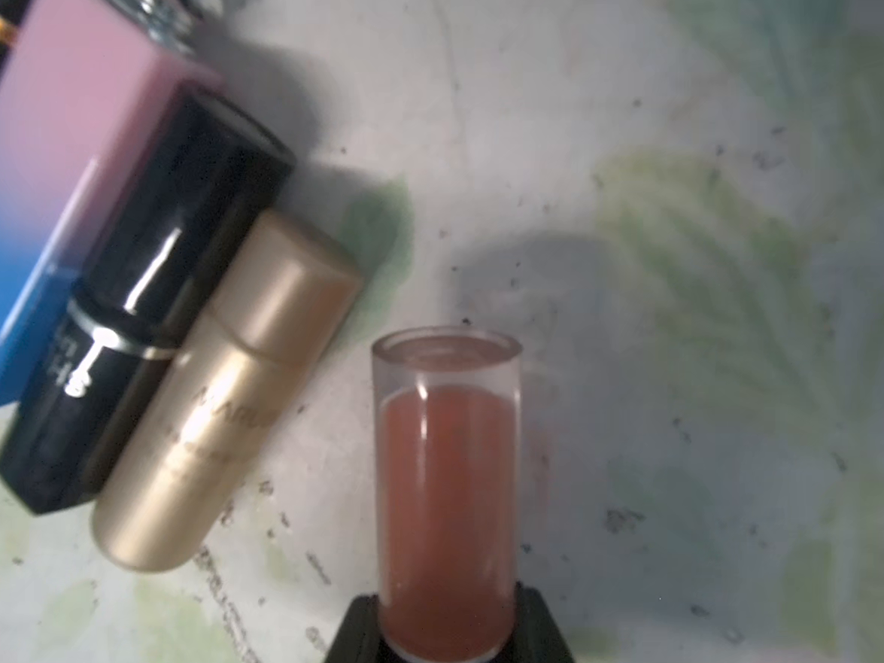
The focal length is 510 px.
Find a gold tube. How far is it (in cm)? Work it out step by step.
Location: (278, 305)
Opposite edges: (171, 369), (270, 430)
Apparent size = √((270 − 171)² + (430 − 369)²) = 116 px
Actual size ≈ 1.9 cm
Depth = focal length × actual size / apparent size = 510 × 1.9 / 116 = 8.4 cm
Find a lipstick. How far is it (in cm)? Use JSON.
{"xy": [218, 170], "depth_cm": 7.6}
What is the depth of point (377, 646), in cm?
7.9
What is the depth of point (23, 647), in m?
0.120
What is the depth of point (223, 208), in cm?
7.7
